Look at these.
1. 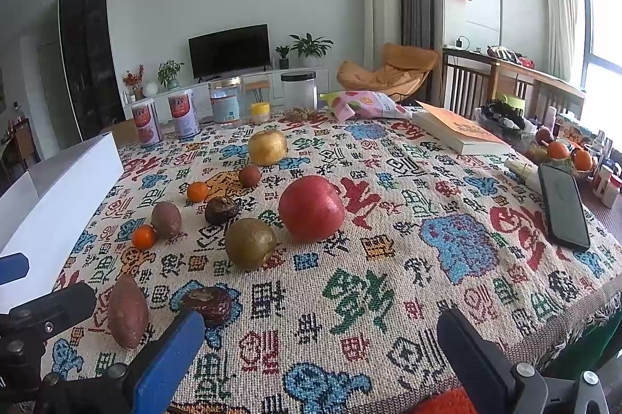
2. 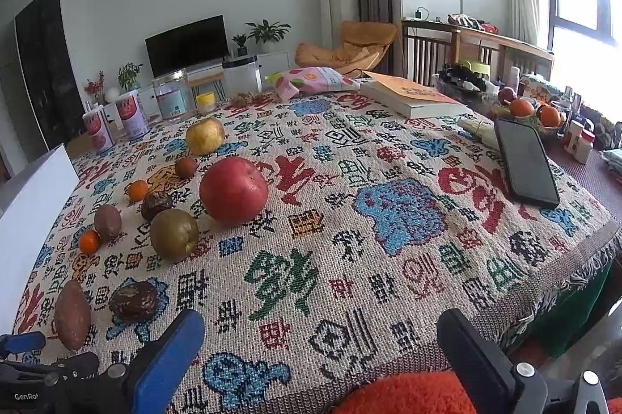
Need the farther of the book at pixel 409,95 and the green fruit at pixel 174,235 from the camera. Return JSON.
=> {"estimate": "book"}
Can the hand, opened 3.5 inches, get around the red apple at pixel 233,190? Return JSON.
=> {"estimate": true}
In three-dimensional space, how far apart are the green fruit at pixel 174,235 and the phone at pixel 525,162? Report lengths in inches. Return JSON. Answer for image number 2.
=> {"estimate_in": 16.5}
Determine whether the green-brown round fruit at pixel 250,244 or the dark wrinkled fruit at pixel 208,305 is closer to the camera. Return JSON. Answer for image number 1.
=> {"estimate": "dark wrinkled fruit"}
